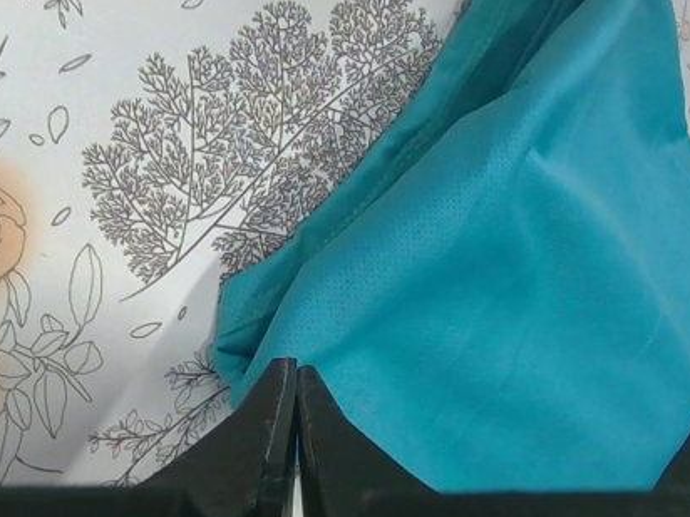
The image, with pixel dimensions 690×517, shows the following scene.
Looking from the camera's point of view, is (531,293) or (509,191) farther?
(531,293)

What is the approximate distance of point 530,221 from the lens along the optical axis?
20.3 cm

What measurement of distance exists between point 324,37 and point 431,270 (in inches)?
3.07

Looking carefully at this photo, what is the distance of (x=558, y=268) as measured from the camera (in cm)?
21.7

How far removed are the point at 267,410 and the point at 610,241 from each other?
157 mm

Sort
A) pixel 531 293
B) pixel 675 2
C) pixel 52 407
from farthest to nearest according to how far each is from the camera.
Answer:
pixel 675 2 > pixel 531 293 > pixel 52 407

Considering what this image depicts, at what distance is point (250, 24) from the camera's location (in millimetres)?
184

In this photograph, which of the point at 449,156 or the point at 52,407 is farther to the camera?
the point at 449,156

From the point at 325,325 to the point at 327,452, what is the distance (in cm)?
7.6

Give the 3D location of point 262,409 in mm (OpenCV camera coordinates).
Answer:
(-14, 25, 108)

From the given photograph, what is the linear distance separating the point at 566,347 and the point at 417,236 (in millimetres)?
87

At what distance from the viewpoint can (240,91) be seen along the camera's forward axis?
184 millimetres

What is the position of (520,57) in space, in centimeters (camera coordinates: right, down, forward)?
(6.2, -7.1, 24.3)

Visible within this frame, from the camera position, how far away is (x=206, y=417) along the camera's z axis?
0.187m

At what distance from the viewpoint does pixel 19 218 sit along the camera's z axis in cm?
15.0

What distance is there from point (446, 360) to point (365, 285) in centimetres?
4.5

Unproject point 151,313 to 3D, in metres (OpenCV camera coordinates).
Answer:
(-0.052, 0.015, 0.174)

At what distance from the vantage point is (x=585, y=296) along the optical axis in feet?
0.744

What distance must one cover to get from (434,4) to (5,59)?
140 mm

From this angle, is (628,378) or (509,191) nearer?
(509,191)

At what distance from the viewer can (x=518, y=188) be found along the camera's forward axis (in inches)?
7.64

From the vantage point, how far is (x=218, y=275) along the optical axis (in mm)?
185

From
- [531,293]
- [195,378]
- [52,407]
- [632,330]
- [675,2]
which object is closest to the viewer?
[52,407]
